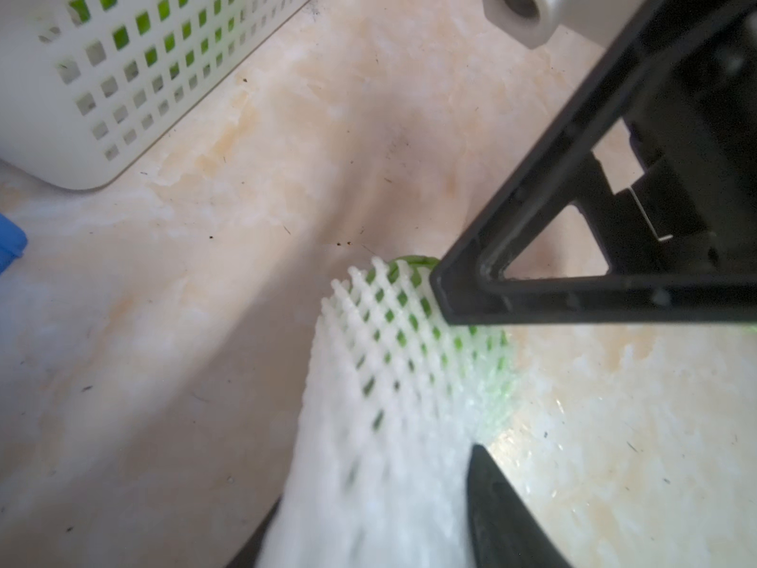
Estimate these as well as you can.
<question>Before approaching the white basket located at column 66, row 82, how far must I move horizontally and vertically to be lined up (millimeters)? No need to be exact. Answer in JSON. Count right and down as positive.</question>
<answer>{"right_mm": -108, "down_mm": -95}</answer>
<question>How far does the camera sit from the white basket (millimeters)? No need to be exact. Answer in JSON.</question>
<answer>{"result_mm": 105}</answer>
